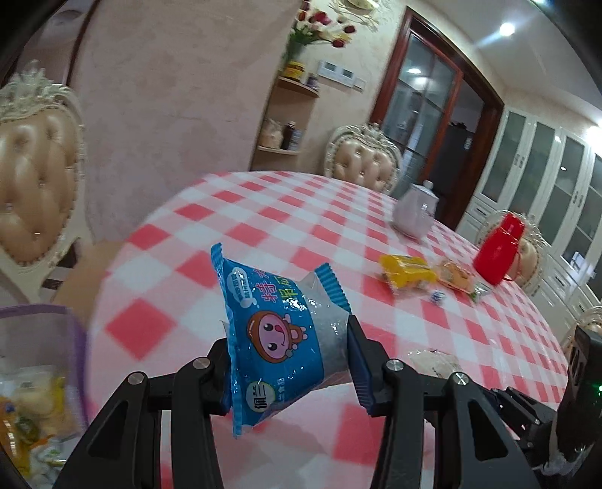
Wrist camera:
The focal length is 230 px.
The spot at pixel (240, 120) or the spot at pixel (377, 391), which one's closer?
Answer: The spot at pixel (377, 391).
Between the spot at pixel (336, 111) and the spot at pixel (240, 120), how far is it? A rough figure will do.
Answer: 0.68 meters.
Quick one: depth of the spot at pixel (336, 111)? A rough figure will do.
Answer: 1.19 meters.
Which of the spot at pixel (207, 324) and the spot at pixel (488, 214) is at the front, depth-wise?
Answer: The spot at pixel (207, 324).
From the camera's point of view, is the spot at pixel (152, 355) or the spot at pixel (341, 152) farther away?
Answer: The spot at pixel (341, 152).
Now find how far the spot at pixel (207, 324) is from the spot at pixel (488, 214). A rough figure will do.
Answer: 2.49 meters.
